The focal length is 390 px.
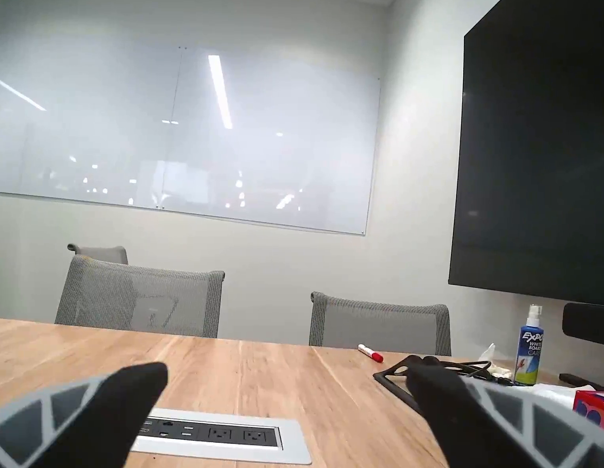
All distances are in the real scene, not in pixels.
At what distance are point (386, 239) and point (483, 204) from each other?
122.0 centimetres

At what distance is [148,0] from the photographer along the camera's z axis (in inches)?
109.32

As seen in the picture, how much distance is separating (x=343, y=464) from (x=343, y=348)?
642mm

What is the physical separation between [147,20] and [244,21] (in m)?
0.728

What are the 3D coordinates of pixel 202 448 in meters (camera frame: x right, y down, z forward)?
(-0.110, 0.238, 0.396)

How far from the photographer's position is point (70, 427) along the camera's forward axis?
6.5 cm

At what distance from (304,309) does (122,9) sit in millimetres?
2636

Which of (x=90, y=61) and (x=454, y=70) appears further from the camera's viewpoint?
(x=90, y=61)

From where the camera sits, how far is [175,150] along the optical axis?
8.982 feet

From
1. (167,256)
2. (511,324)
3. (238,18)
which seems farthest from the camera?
(238,18)

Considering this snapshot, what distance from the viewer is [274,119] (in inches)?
112.04

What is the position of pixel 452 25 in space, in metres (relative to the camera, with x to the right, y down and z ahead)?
(0.751, -1.048, 1.886)

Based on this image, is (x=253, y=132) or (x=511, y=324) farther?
(x=253, y=132)

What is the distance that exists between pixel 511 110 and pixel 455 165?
584 millimetres

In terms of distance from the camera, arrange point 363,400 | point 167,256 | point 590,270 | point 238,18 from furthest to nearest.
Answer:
point 238,18 > point 167,256 > point 590,270 > point 363,400

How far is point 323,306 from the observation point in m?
1.136

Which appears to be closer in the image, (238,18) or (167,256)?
(167,256)

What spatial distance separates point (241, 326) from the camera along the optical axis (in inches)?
106.80

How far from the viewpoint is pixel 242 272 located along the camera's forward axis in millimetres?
2741

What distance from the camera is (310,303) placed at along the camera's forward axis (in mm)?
2785

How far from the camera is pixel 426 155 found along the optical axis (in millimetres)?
2032

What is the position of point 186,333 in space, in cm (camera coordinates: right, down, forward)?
(-32.2, 27.3, 103.9)

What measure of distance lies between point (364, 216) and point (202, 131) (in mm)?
1333
